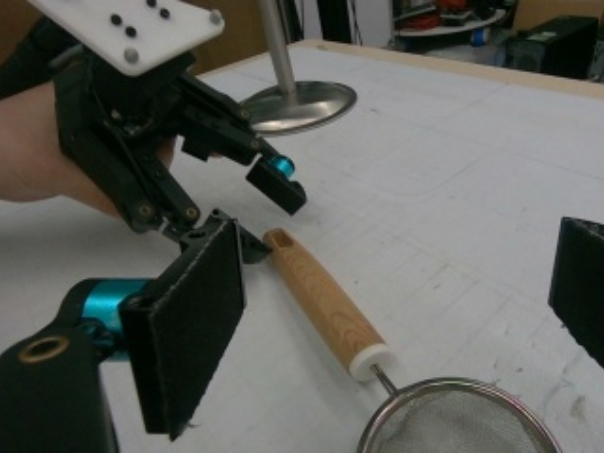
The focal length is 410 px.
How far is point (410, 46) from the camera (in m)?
2.86
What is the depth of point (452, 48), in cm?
275.7
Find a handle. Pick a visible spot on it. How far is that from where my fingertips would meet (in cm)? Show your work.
Where the fingertips would meet: pixel (386, 249), depth ≈ 11.2 cm
Handle: pixel (353, 340), depth ≈ 17.4 cm
Ahead = object depth − fingertip depth = 17.4 − 11.2 = 6.2 cm
Right of the fingertips ≈ -0.9 cm
Down from the fingertips ≈ 4.2 cm
Total distance = √(ahead² + right² + down²) = √(6.2² + (-0.9)² + 4.2²) = 7.5 cm
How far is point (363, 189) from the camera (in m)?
0.31
